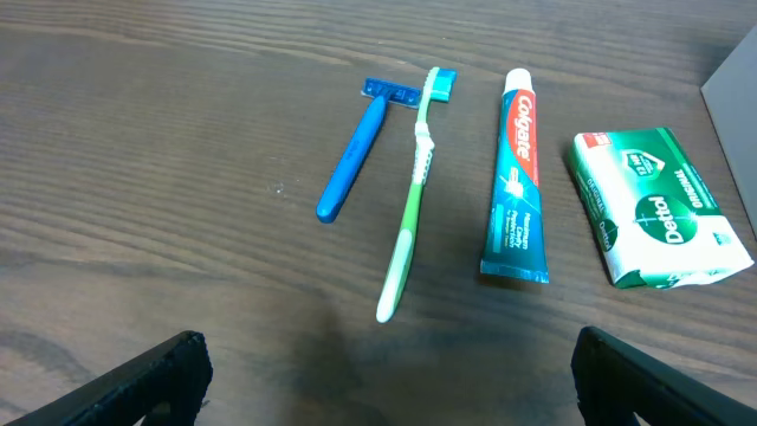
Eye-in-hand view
**How big is the sideways gap from the hand to the blue razor, and which way? Give it in centimeters. Format: JSON Use signs: + is right.**
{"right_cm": 0.5}

**how much to move the arm left or right and up or down so it lines up with the green toothbrush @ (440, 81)
Give it in centimeters. Format: JSON Positive means right and up.**
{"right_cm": 4.2, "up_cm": 3.8}

**in my own camera frame should I move up or down so I'm pointing straight at the blue razor
Format: JSON**
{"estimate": "up"}

**To center the gripper on the toothpaste @ (513, 259), go left or right? Format: JSON**
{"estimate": "right"}

